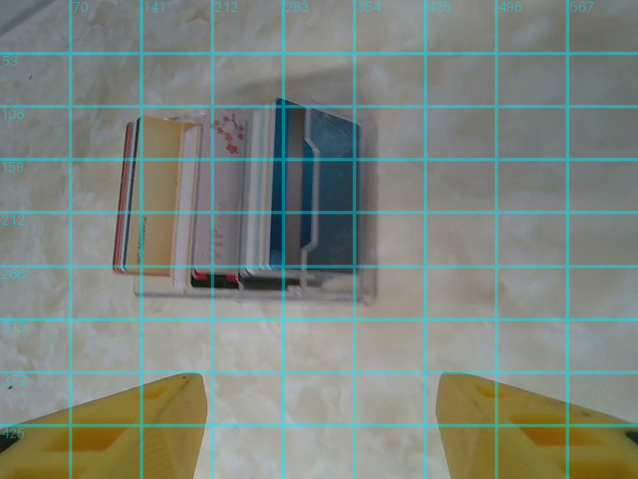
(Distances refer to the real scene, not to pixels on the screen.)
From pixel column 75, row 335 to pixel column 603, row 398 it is 38.3 centimetres.
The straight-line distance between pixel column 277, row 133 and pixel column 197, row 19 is 20.4 centimetres.
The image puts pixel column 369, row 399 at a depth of 20.8 centimetres.
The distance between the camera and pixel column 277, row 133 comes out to 19.0 centimetres.
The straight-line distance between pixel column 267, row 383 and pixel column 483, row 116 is 19.4 centimetres.
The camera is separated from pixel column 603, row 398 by 16.0 centimetres.
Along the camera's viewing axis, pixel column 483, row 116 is 19.9 centimetres out.
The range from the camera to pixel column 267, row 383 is 24.0 centimetres.
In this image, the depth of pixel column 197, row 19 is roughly 32.2 centimetres.
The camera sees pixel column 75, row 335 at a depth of 34.6 centimetres.
